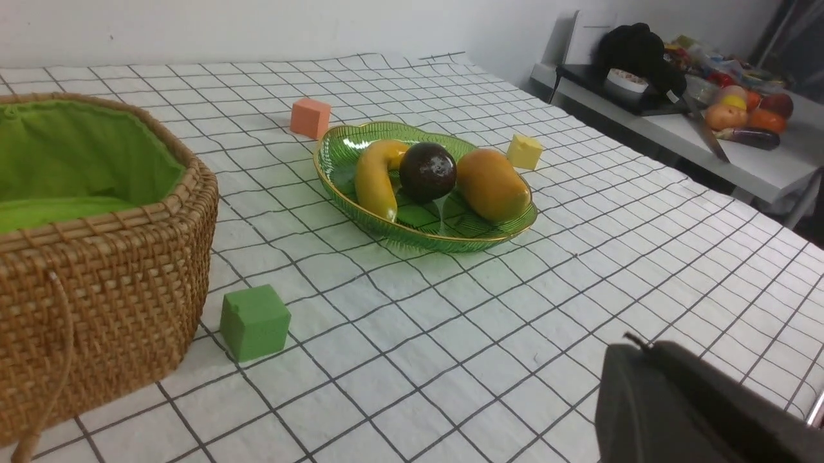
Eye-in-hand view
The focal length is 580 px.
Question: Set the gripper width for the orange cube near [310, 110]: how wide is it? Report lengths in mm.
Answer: 46 mm

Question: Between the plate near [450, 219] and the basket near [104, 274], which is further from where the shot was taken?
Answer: The plate

